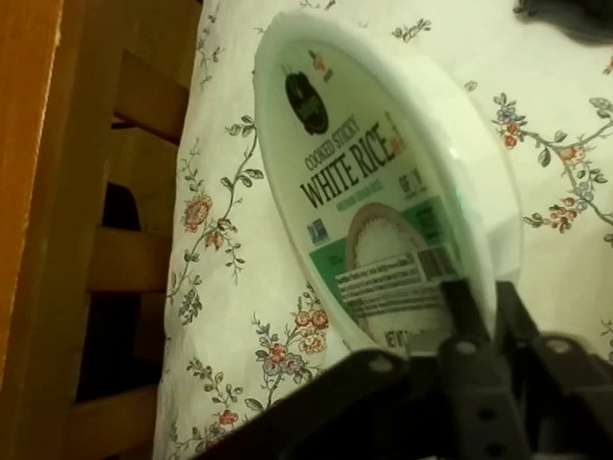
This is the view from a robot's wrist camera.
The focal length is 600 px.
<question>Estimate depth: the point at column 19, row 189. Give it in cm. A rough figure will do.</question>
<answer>26</answer>
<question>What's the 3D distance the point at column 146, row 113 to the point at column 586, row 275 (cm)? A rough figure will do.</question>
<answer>25</answer>
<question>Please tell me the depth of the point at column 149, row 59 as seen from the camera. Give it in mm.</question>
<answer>351</answer>
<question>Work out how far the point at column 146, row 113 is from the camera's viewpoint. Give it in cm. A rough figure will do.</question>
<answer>35</answer>
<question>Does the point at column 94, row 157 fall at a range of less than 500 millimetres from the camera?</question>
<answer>Yes.</answer>
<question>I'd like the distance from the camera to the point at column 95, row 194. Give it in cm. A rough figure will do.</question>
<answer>30</answer>
